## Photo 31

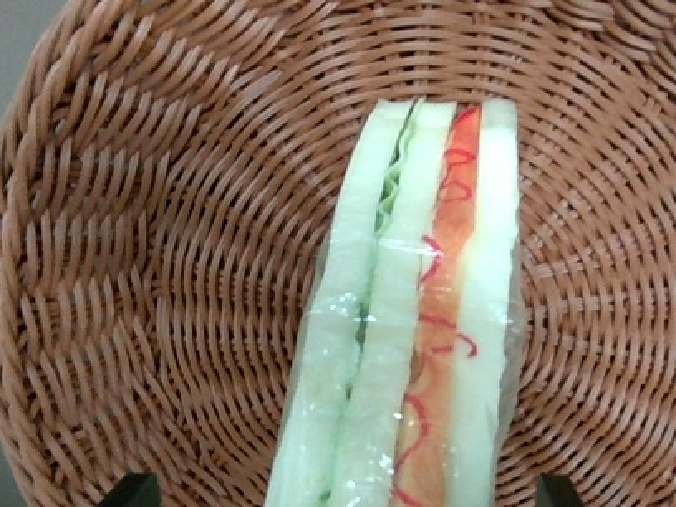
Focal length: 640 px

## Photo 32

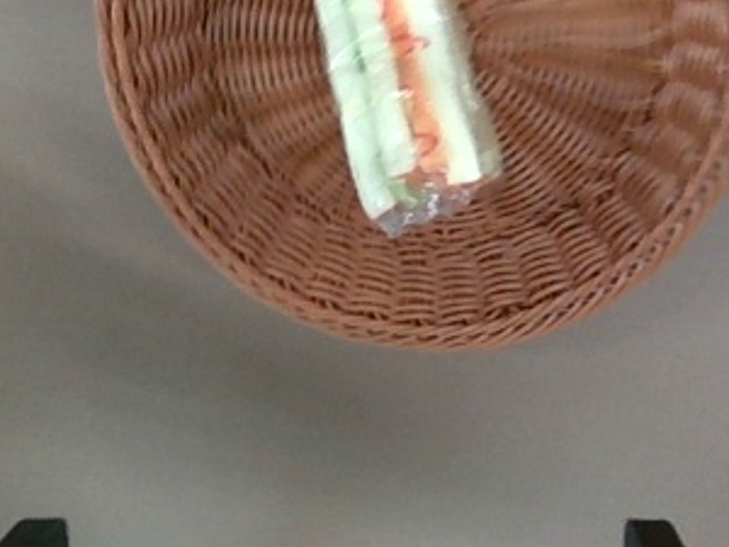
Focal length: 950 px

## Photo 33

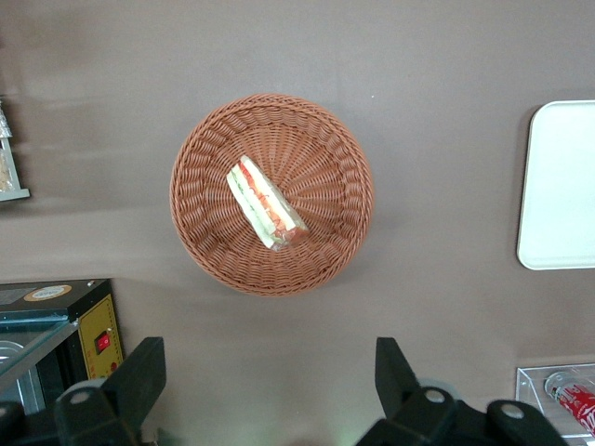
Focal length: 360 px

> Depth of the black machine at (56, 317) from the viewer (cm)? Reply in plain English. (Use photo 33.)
It's about 48.1 cm away.
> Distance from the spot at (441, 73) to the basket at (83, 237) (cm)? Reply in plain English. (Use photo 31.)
That's roughly 13.6 cm.
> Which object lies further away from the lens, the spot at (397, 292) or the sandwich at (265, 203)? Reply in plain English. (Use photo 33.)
The farther one is the spot at (397, 292).
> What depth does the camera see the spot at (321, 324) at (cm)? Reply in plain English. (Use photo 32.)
It's roughly 47.2 cm from the lens.
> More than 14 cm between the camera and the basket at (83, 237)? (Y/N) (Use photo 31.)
Y
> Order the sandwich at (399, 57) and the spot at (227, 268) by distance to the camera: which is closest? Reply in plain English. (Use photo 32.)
It's the sandwich at (399, 57).
